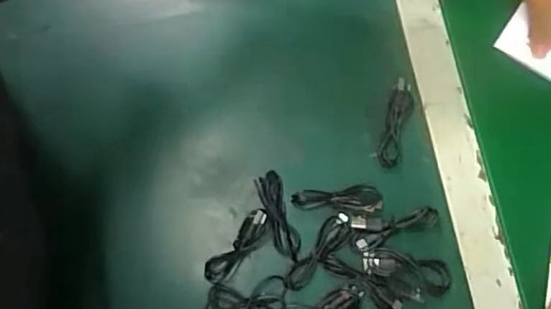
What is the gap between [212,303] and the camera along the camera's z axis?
0.455 metres

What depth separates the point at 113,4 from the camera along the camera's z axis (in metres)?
0.548

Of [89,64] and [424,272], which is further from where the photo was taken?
[89,64]

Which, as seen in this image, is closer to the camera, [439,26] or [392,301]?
[392,301]

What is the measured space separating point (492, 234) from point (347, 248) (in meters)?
0.124

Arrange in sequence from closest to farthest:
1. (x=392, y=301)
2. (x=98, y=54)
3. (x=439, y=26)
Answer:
(x=392, y=301)
(x=439, y=26)
(x=98, y=54)

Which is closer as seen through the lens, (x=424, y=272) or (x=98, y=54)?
(x=424, y=272)

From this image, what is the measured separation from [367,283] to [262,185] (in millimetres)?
121

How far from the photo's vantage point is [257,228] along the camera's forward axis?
46.1 centimetres

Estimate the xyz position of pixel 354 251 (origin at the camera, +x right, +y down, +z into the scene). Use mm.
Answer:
(67, 83, 467)

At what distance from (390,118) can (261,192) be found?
131 millimetres

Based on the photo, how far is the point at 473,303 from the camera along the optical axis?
0.455 meters

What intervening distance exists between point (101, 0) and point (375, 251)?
0.357 metres

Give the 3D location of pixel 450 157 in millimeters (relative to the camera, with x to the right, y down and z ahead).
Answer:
(153, 2, 483)

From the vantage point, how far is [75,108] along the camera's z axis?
1.930 ft

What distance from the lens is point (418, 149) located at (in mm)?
490

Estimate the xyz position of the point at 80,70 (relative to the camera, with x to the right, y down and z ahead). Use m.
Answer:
(-0.204, -0.088, 0.576)

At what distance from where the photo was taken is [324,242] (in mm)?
462

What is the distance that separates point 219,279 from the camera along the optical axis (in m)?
0.462

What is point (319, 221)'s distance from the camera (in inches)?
18.71

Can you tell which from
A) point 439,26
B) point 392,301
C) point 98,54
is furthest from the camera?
point 98,54

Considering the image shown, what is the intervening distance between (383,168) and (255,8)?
205mm
